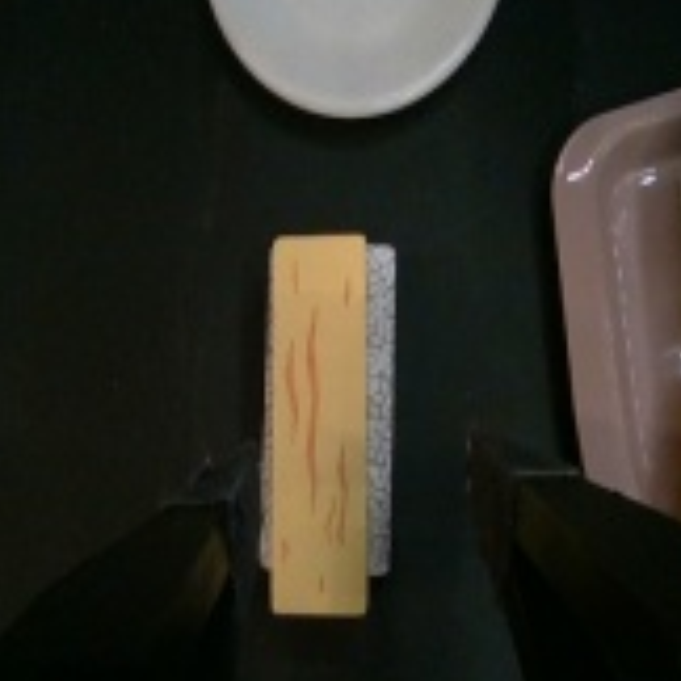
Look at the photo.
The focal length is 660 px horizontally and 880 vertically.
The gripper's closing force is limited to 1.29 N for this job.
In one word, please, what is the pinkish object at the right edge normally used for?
Holding
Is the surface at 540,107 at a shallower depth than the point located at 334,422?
nope
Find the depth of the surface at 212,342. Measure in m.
0.219 m
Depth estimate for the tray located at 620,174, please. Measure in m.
0.203 m
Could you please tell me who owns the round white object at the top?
I'm afraid I can't tell who owns it from the photo.
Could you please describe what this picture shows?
A yellow block with orange-brown streaks lies on top of a speckled grey piece on a dark surface, with part of a white round dish above, part of a glossy pinkish tray to the right, and dark gripper fingers at the bottom.
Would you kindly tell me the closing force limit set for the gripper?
The closing force limit is 1.29 N.
